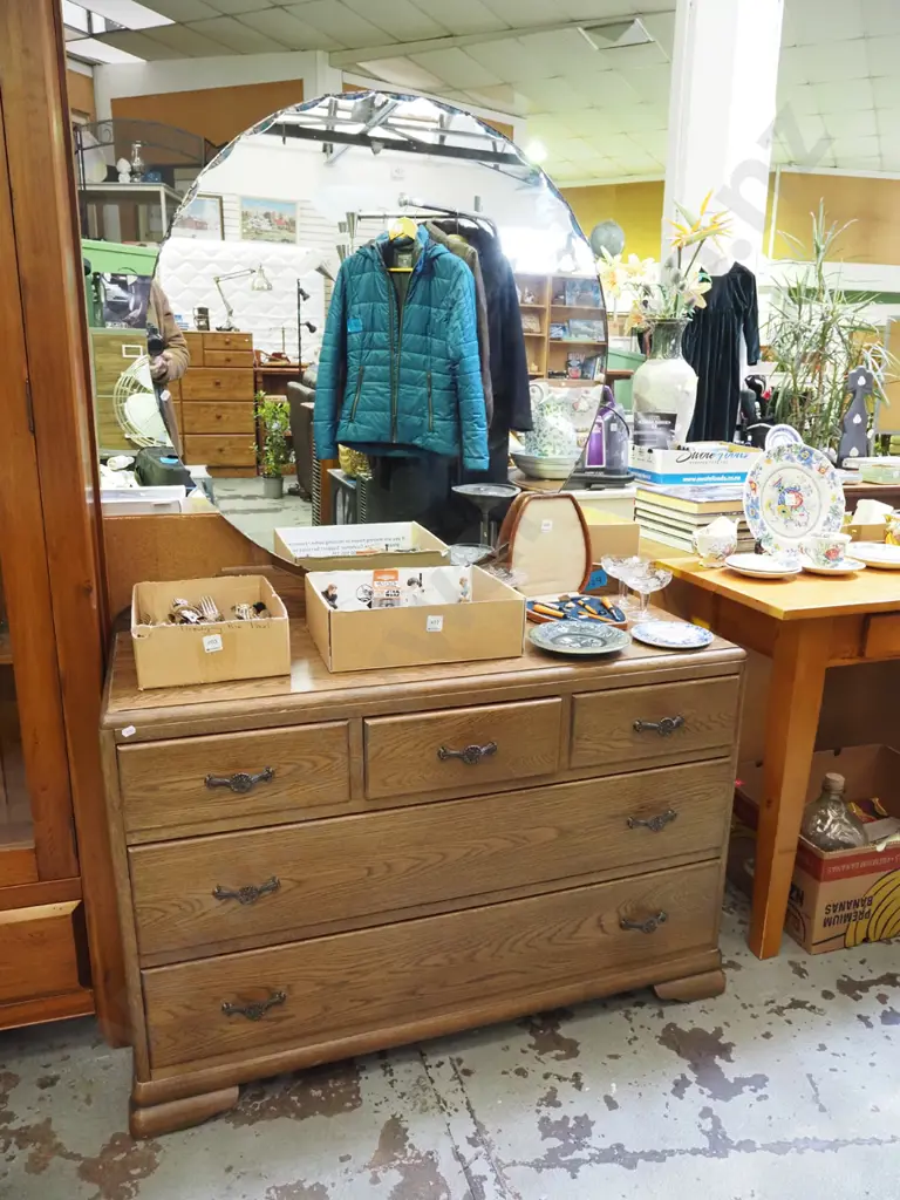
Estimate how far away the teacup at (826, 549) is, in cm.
187.1
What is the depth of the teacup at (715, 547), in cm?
190.9
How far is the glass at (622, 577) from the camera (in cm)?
173.3
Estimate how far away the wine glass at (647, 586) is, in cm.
166.1
